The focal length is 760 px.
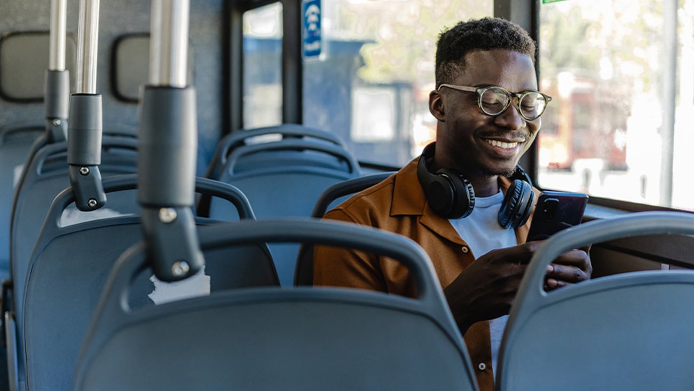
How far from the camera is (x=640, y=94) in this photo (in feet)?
7.18

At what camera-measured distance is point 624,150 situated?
228 cm

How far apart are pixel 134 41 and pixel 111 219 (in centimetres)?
345

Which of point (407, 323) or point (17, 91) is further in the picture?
point (17, 91)

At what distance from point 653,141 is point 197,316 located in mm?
1710

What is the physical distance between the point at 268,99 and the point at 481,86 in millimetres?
3305

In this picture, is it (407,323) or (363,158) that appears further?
(363,158)

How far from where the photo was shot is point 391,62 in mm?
3750

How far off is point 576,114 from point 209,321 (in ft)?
6.38

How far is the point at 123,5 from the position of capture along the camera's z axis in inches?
189

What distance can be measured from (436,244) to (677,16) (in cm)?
100

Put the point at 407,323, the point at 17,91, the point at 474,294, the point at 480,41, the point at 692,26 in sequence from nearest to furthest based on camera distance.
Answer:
the point at 407,323
the point at 474,294
the point at 480,41
the point at 692,26
the point at 17,91

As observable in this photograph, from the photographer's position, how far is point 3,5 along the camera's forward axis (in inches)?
176

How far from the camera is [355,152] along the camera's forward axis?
4164 millimetres

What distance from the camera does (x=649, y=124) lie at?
2.17m

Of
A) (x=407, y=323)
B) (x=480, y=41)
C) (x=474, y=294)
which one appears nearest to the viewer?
(x=407, y=323)

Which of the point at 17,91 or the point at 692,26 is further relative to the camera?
the point at 17,91

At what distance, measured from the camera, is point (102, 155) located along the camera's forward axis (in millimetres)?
3186

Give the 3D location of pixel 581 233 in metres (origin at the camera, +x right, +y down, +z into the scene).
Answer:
(0.29, 0.05, 0.94)

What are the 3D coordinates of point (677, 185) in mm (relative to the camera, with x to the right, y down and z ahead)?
(898, -28, 2068)

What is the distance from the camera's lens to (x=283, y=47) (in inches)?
174

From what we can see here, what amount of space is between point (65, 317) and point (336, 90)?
2893 millimetres

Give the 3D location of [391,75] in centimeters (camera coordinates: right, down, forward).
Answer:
(22, -60, 377)
